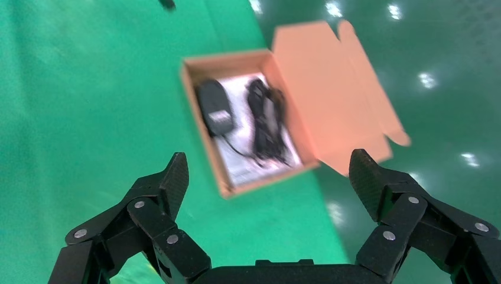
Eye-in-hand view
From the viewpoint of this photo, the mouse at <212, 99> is four hundred sixty-eight millimetres away.
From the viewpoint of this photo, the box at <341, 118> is five hundred twenty millimetres away.
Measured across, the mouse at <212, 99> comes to fifty-five millimetres.
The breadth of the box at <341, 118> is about two hundred fifty-seven millimetres.
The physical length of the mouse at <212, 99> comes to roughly one hundred eight millimetres.
